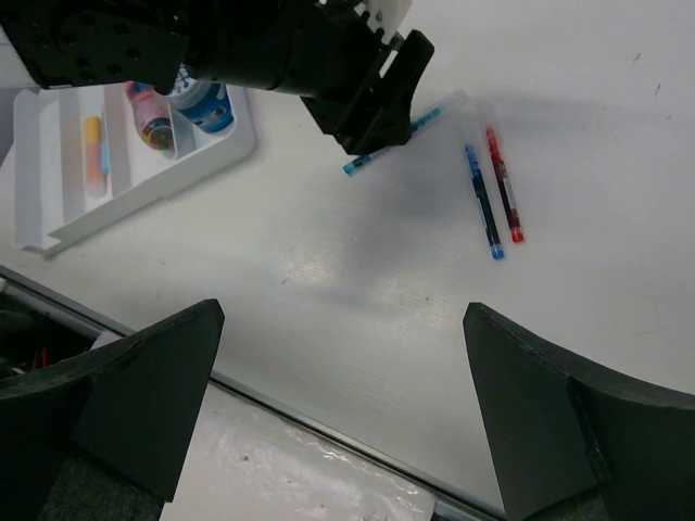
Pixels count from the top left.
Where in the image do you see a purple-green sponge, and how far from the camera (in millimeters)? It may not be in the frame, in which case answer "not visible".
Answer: not visible
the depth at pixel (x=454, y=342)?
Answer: The camera is 362 millimeters from pixel (x=454, y=342).
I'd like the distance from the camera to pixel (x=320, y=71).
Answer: Roughly 275 millimeters.
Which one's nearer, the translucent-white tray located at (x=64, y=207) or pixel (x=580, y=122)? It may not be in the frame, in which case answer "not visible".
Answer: Pixel (x=580, y=122) is closer to the camera.
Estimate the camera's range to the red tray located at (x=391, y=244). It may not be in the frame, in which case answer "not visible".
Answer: not visible
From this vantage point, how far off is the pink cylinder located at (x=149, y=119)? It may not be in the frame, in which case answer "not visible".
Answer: Approximately 493 millimeters.
